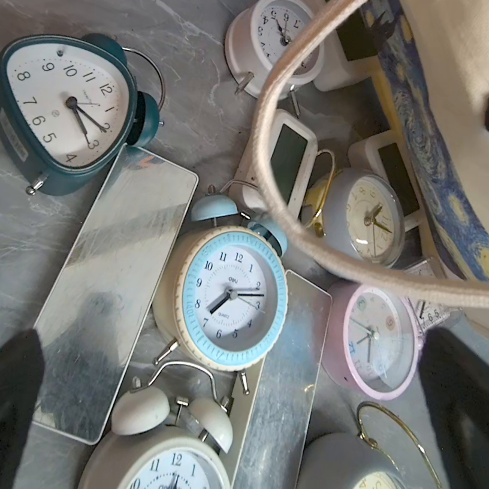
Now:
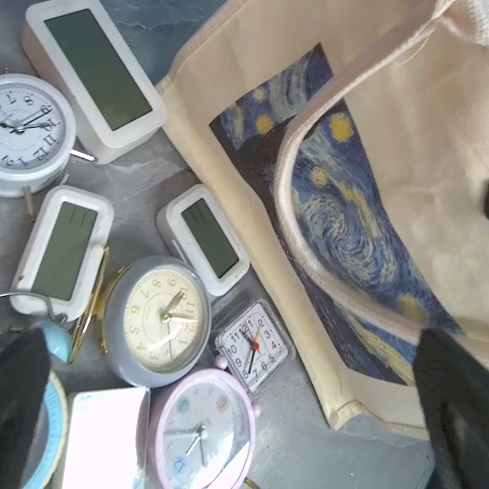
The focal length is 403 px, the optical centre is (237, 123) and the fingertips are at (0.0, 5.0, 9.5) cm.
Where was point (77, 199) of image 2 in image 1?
[292, 124]
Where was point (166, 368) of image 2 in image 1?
[366, 262]
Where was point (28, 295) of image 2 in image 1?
[254, 189]
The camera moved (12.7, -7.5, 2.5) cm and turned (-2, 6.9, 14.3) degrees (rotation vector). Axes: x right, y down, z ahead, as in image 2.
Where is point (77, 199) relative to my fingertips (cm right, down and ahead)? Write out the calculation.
Same point in image 1: (292, 124)
Lens distortion: small
Without the rotation = (292, 124) rotated by (2, -6.9, -14.3) degrees = (240, 103)
Disparity in x = 240 - 77 = 163 px
Pixels from centre = 240 - 237 = 3 px
Depth = (focal length * move right - pixels from centre * move ahead) / disparity = (403 * 12.7 - 3 * 2.5) / 163 = (5118.1 - 7.5) / 163 = 5110.6 / 163 = 31.4 cm
Right of the camera ~ -12.4 cm
Down from the camera ~ 5.5 cm
From the fingertips = (right, down, depth) - fingertips = (-12.4, 5.5, 31.4) - (0.0, 5.0, 9.5) = (-12.4, 0.5, 21.9) cm
Between the fingers? no
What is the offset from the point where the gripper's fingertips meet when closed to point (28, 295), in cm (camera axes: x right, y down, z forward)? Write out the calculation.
Same point in image 1: (254, 189)
Lens distortion: small
Without the rotation = (254, 189) rotated by (2, -6.9, -14.3) degrees = (220, 175)
Disparity in x = 220 - 28 = 192 px
Pixels from centre = 220 - 237 = -17 px
Depth = (focal length * move right - pixels from centre * move ahead) / disparity = (403 * 12.7 - (-17) * 2.5) / 192 = (5118.1 - (-42.5)) / 192 = 5160.6 / 192 = 26.9 cm
Right of the camera ~ -13.9 cm
Down from the camera ~ 10.7 cm
From the fingertips = (right, down, depth) - fingertips = (-13.9, 10.7, 26.9) - (0.0, 5.0, 9.5) = (-13.9, 5.7, 17.4) cm
Between the fingers? no
